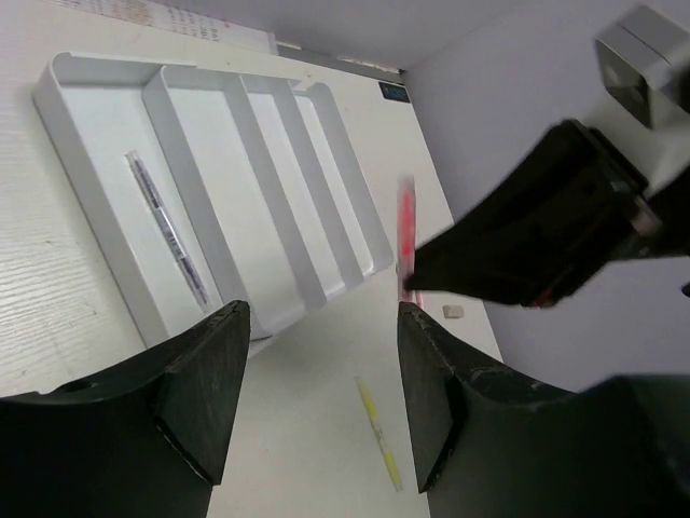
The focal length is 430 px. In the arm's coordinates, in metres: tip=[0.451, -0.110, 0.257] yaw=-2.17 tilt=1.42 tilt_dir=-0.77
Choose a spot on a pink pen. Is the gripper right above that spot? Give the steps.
Pink pen: at (406, 232)
Going straight down, the gripper lands at: (78, 389)
Error right in the image ≈ 0.078 m
Error up in the image ≈ 0.070 m
Image right, in the arm's axes = (cos(yaw), sin(yaw)) = (cos(-2.17), sin(-2.17)) = (-0.564, -0.826)
Image up, in the arm's axes = (-sin(yaw), cos(yaw)) = (0.826, -0.564)
Move = error right × image right + error up × image up = 0.078 × (-0.564, -0.826) + 0.070 × (0.826, -0.564) = (0.014, -0.104) m
Target = tip + move = (0.451, -0.110) + (0.014, -0.104) = (0.465, -0.214) m
Distance to move = √(0.014² + (-0.104)²) = 0.105 m
Lined up (within 0.02 m)? 0.105 ≥ 0.02, so no
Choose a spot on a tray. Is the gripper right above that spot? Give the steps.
Tray: at (81, 162)
Going straight down, the gripper lands at: (78, 389)
Error right in the image ≈ -0.049 m
Error up in the image ≈ 0.153 m
Image right, in the arm's axes = (cos(yaw), sin(yaw)) = (cos(-2.17), sin(-2.17)) = (-0.564, -0.826)
Image up, in the arm's axes = (-sin(yaw), cos(yaw)) = (0.826, -0.564)
Move = error right × image right + error up × image up = -0.049 × (-0.564, -0.826) + 0.153 × (0.826, -0.564) = (0.154, -0.046) m
Target = tip + move = (0.451, -0.110) + (0.154, -0.046) = (0.605, -0.156) m
Distance to move = √(0.154² + (-0.046)²) = 0.161 m
Lined up (within 0.02 m)? 0.161 ≥ 0.02, so no
